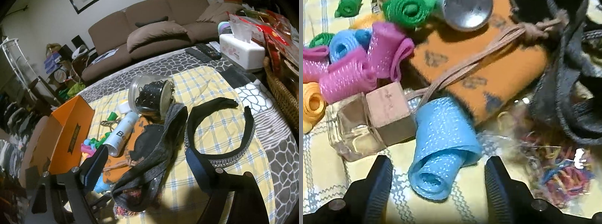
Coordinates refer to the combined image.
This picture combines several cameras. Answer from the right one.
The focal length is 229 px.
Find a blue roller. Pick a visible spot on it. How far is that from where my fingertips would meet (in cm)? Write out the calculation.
Where the fingertips would meet: pixel (437, 162), depth ≈ 13.1 cm
Blue roller: pixel (441, 151), depth ≈ 10.3 cm
Forward = object depth − fingertip depth = 10.3 − 13.1 = -2.8 cm
Right of the fingertips ≈ 0.2 cm
Down from the fingertips ≈ -1.3 cm
Distance = √(forward² + right² + down²) = √((-2.8)² + 0.2² + (-1.3)²) = 3.1 cm
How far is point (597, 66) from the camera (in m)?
0.180
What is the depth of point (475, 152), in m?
0.109
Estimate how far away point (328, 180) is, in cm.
11.3
